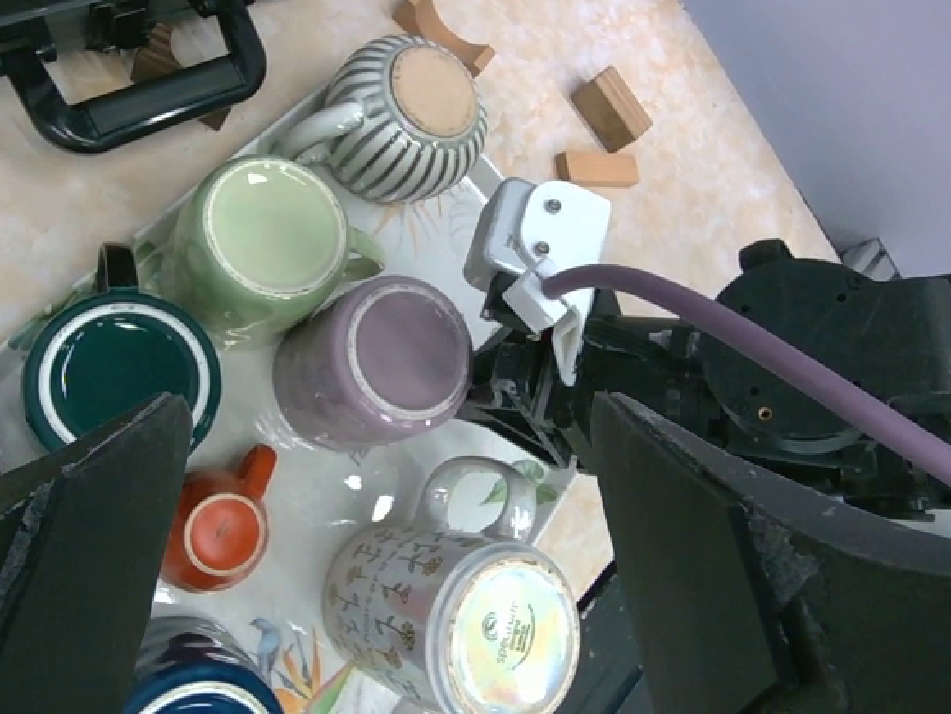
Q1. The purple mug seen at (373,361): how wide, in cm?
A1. About 7.5 centimeters, judging by the image.

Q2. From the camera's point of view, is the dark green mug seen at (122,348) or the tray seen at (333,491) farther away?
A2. It's the tray.

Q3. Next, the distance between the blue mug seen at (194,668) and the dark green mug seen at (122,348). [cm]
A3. About 13.7 centimeters apart.

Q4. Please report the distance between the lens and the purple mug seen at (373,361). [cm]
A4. Its depth is about 33.6 centimeters.

